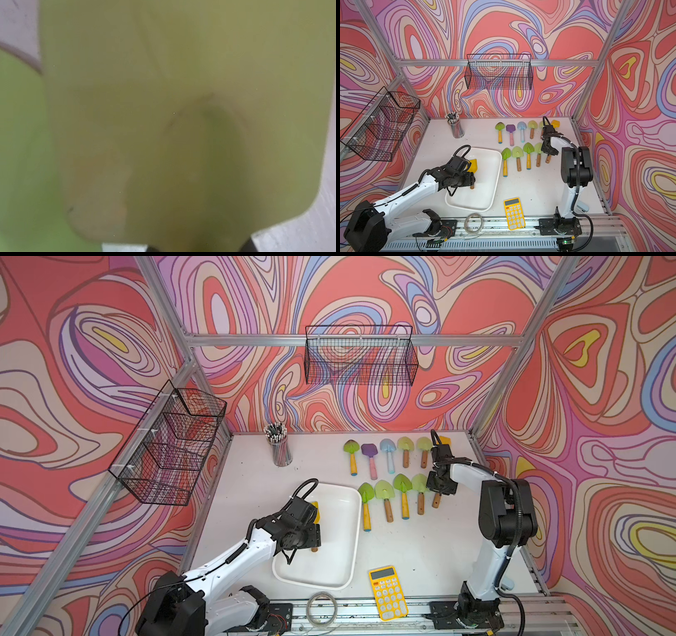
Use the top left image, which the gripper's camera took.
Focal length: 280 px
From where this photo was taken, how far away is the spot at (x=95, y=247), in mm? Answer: 115
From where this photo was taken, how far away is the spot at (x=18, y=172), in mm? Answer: 113
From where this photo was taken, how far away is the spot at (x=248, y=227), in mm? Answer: 79
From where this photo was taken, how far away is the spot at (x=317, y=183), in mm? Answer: 117
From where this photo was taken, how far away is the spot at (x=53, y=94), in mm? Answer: 106
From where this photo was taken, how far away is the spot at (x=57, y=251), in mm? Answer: 114
